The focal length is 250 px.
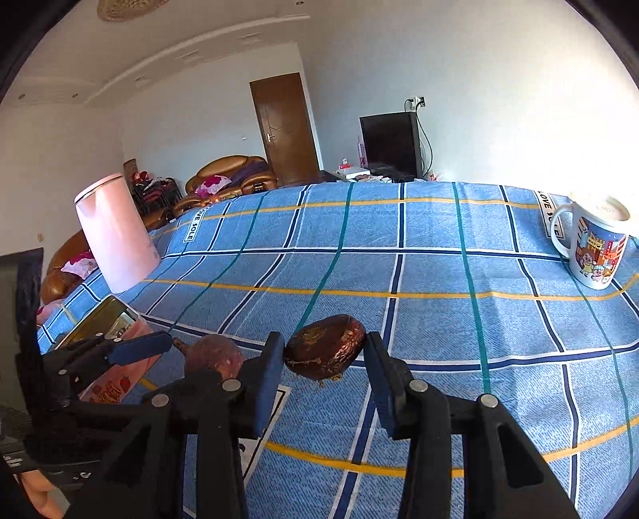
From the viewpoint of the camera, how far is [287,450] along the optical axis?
125 millimetres

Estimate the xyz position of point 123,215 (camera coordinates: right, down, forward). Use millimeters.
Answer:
(-367, -109, 332)

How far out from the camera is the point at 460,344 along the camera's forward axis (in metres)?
0.162

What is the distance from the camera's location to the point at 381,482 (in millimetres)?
97

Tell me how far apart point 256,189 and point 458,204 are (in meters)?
3.171

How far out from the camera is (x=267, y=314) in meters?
0.238

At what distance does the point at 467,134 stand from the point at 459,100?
8.16 inches

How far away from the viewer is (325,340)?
0.366 ft

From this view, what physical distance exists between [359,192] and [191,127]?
433.4 cm

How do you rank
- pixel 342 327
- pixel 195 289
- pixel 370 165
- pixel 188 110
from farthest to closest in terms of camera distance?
pixel 188 110 > pixel 370 165 > pixel 195 289 > pixel 342 327

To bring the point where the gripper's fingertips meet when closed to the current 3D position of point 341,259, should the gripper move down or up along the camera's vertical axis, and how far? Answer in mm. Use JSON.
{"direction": "up", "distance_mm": 55}

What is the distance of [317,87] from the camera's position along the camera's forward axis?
2948mm

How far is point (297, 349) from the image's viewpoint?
0.112m

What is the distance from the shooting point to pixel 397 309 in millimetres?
211

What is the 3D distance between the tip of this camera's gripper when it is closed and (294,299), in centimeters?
12.6

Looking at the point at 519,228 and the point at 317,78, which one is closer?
the point at 519,228

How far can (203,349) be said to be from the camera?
0.152m

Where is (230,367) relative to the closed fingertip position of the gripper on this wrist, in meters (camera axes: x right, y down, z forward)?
(-0.063, 0.027, 0.022)

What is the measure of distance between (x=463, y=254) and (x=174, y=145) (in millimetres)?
4567

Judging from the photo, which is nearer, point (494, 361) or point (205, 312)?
point (494, 361)

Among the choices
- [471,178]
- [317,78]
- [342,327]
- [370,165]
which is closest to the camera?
[342,327]

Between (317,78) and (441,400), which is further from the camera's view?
(317,78)

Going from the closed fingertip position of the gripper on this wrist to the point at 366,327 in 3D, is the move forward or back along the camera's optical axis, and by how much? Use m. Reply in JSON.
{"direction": "forward", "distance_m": 0.073}

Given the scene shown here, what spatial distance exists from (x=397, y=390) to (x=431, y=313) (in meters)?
0.140

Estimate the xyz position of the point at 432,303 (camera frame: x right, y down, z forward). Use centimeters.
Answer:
(9.9, 2.6, 20.6)

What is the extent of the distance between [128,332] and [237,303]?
5.00 inches

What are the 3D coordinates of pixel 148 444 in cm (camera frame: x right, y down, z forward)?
(-4.8, 4.7, 4.3)
